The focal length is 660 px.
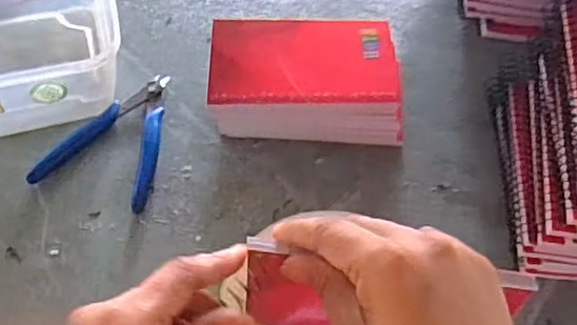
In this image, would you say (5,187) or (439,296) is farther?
(5,187)

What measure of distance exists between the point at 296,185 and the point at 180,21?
0.652 ft

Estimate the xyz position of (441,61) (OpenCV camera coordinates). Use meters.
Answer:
(0.124, -0.082, 0.552)

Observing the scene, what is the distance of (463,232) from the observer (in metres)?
0.46

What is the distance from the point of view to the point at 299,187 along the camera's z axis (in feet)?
1.56

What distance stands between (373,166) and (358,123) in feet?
0.11

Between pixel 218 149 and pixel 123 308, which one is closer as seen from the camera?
pixel 123 308

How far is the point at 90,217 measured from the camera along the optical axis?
45.5 cm

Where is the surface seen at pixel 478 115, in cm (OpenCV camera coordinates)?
(14.5, -3.6, 52.2)

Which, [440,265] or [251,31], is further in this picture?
[251,31]

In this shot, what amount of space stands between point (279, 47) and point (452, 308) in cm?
28.2

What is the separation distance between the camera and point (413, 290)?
0.25 m

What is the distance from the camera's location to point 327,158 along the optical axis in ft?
1.62

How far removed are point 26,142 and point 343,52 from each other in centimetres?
25.0

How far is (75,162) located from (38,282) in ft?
0.32

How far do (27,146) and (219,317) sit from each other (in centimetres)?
28.1

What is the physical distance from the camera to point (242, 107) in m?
0.49

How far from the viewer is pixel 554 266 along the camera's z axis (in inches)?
16.94

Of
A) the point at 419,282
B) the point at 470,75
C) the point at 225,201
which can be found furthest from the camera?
the point at 470,75

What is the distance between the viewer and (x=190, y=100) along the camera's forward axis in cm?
52.3

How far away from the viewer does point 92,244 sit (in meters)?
0.44

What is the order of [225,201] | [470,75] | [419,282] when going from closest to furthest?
[419,282] < [225,201] < [470,75]

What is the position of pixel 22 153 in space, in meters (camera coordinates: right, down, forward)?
(-0.204, -0.007, 0.493)
